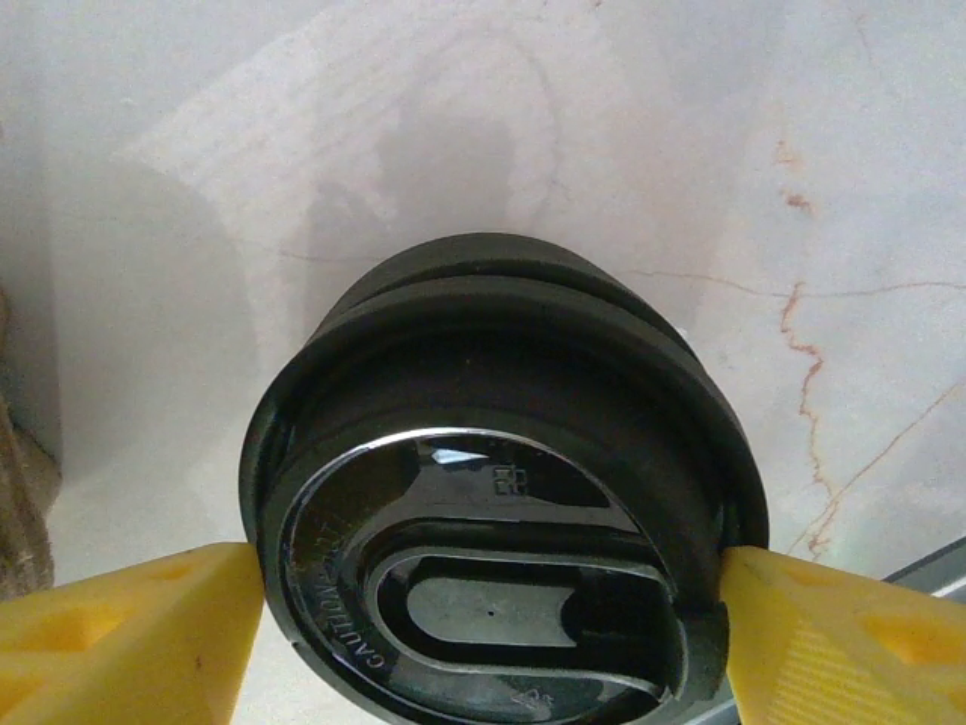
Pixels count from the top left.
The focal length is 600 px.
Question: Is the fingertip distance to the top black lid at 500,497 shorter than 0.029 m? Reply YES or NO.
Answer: YES.

